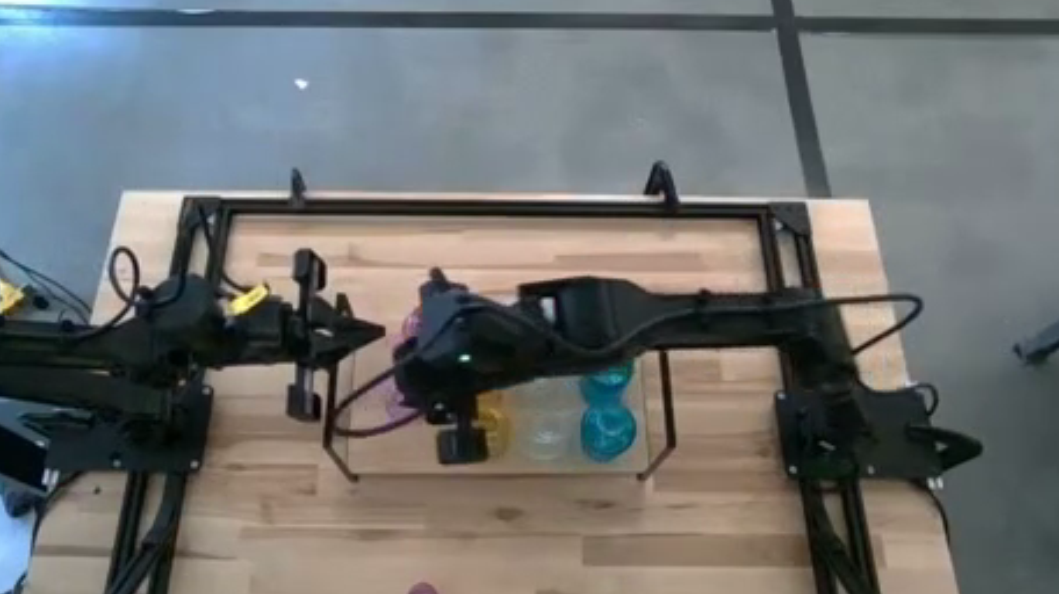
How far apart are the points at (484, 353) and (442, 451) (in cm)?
13.8
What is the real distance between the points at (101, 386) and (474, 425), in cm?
47.7
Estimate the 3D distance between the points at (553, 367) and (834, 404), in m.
0.425
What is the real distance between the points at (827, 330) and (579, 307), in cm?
26.1
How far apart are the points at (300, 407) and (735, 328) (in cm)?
42.1
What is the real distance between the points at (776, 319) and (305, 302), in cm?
47.0
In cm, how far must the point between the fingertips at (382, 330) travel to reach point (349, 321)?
3.5
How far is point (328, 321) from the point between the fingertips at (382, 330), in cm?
5.6
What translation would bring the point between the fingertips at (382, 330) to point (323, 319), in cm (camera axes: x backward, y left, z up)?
0.8, 6.0, 1.2
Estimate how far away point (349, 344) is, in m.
0.775
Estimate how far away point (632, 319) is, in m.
0.607
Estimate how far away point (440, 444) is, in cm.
69.7
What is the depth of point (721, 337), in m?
0.632
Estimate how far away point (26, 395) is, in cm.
82.9
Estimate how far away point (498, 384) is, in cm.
67.7
